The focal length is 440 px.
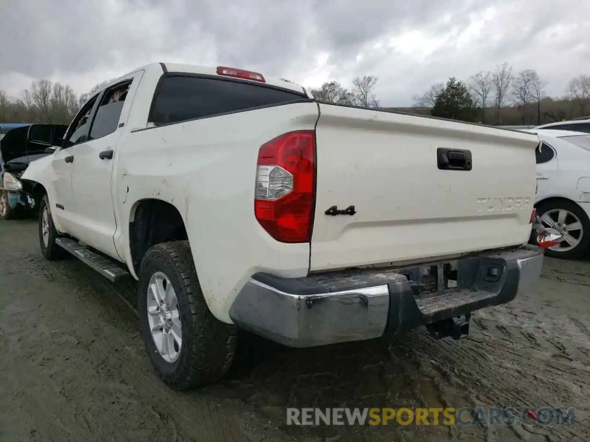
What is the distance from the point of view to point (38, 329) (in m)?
3.40

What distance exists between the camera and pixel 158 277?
2627 mm

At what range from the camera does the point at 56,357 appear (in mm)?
2949

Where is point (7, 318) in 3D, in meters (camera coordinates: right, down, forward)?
(-2.39, 0.81, 3.62)

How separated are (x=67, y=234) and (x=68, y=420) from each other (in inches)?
128

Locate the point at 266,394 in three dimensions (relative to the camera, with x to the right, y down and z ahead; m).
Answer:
(-0.16, 1.00, 2.51)

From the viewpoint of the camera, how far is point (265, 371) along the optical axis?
2766 mm

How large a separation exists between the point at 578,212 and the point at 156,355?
520 cm

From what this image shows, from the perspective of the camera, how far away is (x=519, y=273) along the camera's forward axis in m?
2.50

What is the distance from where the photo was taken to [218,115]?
219 cm

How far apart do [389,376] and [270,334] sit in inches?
47.9

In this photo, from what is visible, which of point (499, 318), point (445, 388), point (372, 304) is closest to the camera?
point (372, 304)

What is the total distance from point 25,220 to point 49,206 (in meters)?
5.36

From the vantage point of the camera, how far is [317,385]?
8.55 ft

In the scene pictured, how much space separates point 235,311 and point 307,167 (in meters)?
0.73

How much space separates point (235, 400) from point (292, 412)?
1.10ft

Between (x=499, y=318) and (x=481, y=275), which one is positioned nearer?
(x=481, y=275)

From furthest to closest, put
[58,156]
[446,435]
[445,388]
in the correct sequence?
[58,156] > [445,388] > [446,435]

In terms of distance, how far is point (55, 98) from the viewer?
47.2 m

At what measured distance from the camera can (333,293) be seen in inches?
69.8

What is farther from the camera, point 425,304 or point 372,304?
point 425,304

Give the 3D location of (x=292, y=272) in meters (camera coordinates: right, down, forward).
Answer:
(-0.01, 0.22, 1.86)

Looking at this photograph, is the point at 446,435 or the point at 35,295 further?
the point at 35,295
